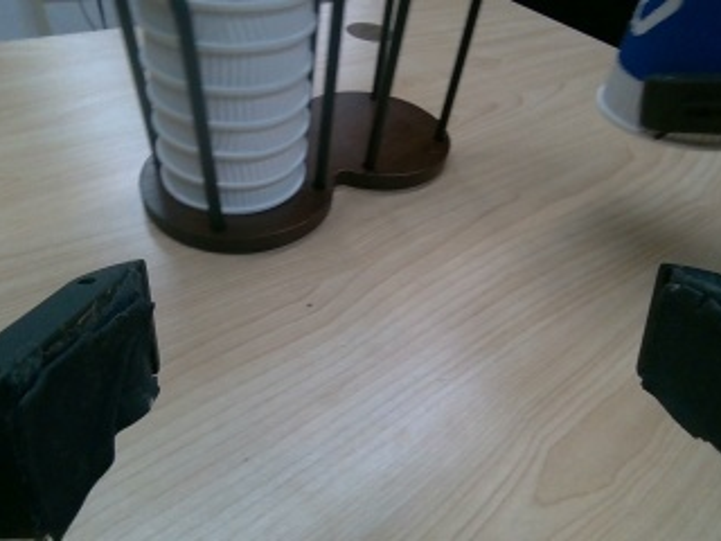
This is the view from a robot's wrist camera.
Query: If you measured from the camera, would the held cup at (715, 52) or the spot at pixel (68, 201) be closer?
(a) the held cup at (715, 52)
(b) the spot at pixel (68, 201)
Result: (a)
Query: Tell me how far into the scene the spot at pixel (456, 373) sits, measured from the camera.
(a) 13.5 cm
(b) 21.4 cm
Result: (b)
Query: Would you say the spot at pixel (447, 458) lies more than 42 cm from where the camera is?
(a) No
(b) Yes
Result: (a)
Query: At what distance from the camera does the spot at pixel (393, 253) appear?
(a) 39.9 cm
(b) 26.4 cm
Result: (b)
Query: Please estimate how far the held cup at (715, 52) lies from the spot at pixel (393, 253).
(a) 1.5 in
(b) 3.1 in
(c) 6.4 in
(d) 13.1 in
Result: (c)
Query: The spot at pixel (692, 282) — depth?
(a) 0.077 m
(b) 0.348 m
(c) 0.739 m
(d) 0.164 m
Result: (a)
